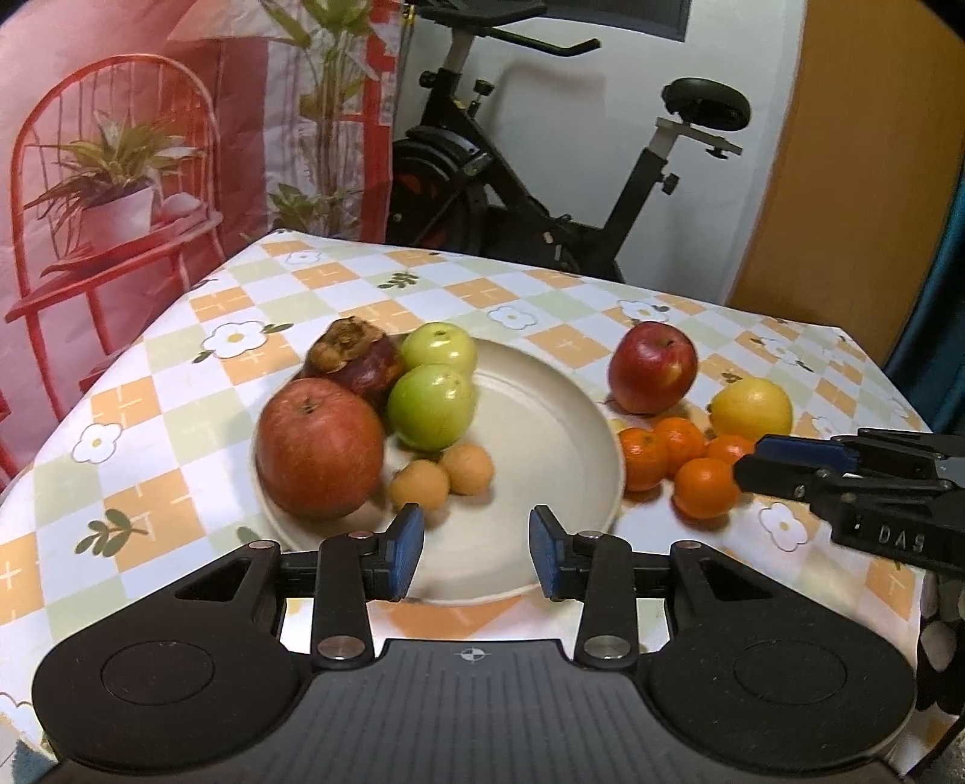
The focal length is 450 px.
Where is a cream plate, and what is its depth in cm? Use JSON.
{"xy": [554, 450], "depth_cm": 26.3}
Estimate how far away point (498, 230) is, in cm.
115.7
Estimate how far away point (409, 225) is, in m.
1.224
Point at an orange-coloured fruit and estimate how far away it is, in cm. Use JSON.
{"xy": [645, 450], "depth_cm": 23.8}
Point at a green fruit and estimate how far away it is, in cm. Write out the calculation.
Pixel: (430, 409)
Endpoints: (407, 444), (455, 370)
Size in the image = √((455 − 407)² + (444 − 370)²) = 88 px
Real size ≈ 4.6 cm
Depth = focal length × real size / size in the image = 450 × 4.6 / 88 = 23.5 cm
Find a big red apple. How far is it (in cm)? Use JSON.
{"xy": [651, 374], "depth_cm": 27.4}
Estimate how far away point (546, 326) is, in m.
0.391
